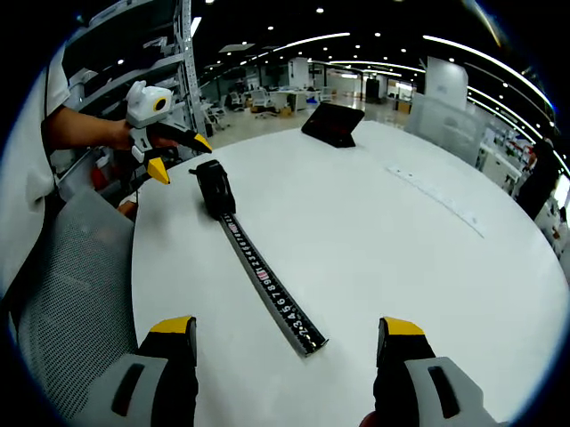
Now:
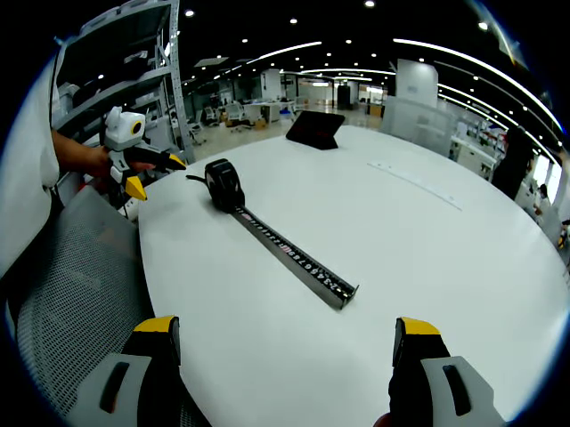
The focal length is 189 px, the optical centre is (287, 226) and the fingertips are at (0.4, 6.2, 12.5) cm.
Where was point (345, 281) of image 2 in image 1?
[316, 329]
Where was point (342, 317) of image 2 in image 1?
[306, 367]
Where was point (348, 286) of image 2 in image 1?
[319, 335]
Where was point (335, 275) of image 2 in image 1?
[307, 318]
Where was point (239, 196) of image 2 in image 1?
[229, 201]
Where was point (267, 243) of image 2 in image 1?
[246, 264]
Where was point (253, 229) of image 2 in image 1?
[235, 244]
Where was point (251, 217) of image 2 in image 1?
[237, 229]
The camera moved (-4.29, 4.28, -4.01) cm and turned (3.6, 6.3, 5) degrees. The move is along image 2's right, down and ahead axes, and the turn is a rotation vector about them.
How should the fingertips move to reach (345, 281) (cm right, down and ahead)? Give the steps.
In image 1: (316, 329)
Lens distortion: too large to triangulate
Depth ≈ 19.3 cm
Right of the camera ≈ 6.2 cm
Down from the camera ≈ 6.0 cm
Offset = (right, down, depth) − fingertips = (6.2, 6.0, 19.3) − (0.4, 6.2, 12.5) = (5.8, -0.2, 6.8) cm
Is that point where the fingertips would close? no
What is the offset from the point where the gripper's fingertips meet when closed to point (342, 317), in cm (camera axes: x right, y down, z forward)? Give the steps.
In image 1: (306, 367)
Lens distortion: too large to triangulate
Depth ≈ 17.5 cm
Right of the camera ≈ 5.7 cm
Down from the camera ≈ 9.5 cm
Offset = (right, down, depth) − fingertips = (5.7, 9.5, 17.5) − (0.4, 6.2, 12.5) = (5.3, 3.3, 5.0) cm
Is that point where the fingertips would close? no
